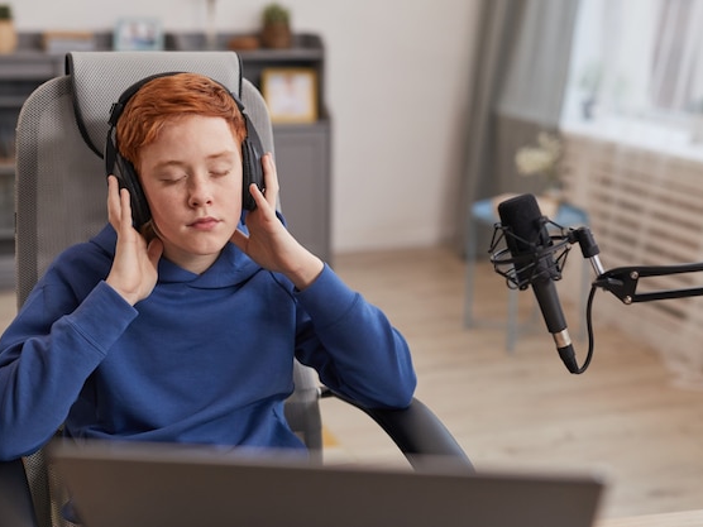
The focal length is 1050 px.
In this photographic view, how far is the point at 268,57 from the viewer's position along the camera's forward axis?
4.21m

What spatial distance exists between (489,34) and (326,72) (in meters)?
0.75

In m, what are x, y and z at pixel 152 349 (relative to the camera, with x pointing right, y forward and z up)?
(-0.27, 1.41, -0.12)

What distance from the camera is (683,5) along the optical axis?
3.54m

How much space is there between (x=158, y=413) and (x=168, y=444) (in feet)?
0.14

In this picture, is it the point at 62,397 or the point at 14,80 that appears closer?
the point at 62,397

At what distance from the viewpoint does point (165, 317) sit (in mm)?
1412

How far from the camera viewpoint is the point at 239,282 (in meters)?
1.47

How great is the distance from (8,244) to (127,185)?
2988 millimetres

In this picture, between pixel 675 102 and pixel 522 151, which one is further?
pixel 522 151

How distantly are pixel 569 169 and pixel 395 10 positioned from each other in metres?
1.12

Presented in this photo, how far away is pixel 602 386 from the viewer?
3235 mm

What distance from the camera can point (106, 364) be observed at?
138cm

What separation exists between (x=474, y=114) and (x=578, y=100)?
0.65 meters

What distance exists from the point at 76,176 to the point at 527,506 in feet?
3.43

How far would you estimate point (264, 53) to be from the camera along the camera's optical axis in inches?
166

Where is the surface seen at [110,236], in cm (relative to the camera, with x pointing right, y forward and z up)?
(-33, 144, 4)

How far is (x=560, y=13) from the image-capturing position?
4054 millimetres

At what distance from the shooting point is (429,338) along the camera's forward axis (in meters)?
3.64

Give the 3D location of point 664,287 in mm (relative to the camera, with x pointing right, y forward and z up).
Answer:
(1065, 3586, -82)

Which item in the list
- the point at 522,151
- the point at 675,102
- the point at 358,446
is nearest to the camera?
the point at 358,446

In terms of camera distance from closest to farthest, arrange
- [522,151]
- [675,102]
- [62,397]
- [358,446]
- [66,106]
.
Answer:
[62,397] → [66,106] → [358,446] → [675,102] → [522,151]
